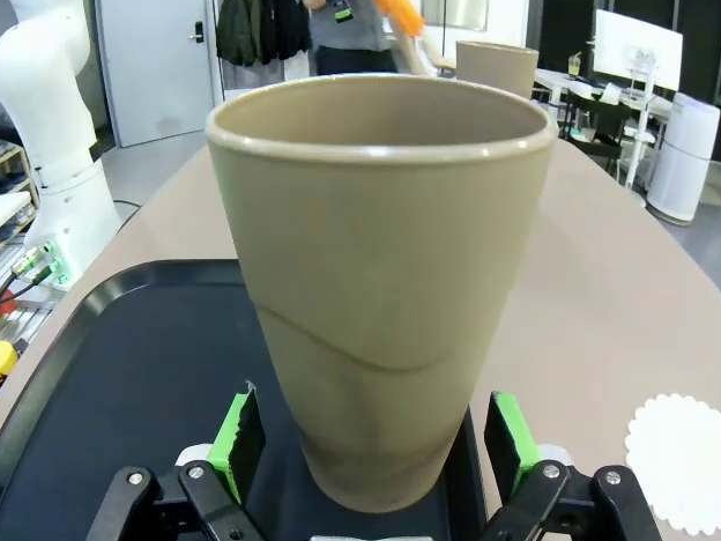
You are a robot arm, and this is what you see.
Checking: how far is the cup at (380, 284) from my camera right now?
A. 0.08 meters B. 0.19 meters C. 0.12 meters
A.
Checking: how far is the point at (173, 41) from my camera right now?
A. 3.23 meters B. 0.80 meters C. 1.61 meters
A.
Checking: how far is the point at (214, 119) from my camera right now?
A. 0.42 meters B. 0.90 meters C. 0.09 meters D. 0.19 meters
C.
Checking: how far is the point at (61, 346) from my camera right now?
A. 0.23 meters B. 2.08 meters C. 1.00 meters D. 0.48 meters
A.
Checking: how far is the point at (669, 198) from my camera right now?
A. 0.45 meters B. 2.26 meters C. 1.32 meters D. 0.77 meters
B.
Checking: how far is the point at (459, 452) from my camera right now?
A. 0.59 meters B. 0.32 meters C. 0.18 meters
C.
